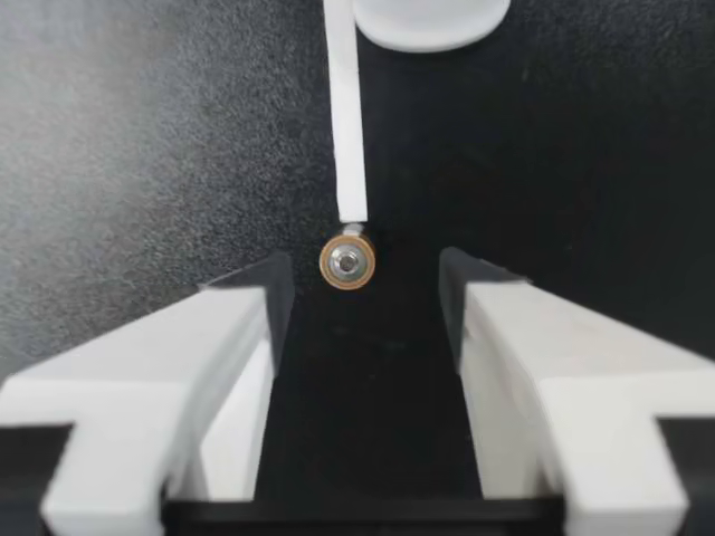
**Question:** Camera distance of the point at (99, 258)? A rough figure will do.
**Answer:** approx. 23 cm

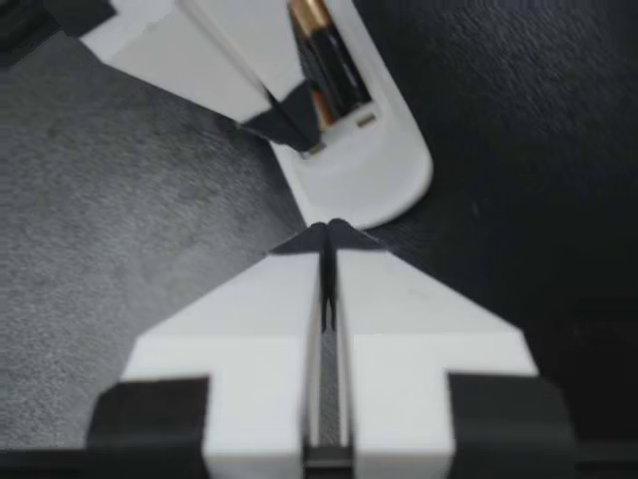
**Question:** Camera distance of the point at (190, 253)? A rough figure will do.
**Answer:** approx. 26 cm

